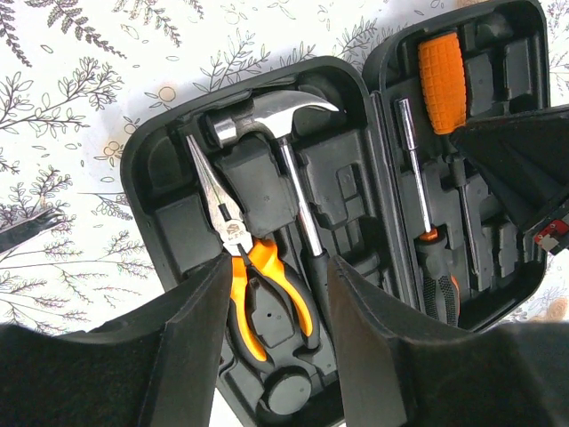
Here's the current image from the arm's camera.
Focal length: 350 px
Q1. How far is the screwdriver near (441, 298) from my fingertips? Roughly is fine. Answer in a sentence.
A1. Distance from the claw tips to the screwdriver near (441, 298) is estimated at 18 centimetres.

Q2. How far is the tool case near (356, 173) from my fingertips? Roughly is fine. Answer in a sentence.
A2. Distance from the claw tips to the tool case near (356, 173) is estimated at 10 centimetres.

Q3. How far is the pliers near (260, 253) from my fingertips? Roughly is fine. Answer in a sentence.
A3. Distance from the claw tips to the pliers near (260, 253) is estimated at 6 centimetres.

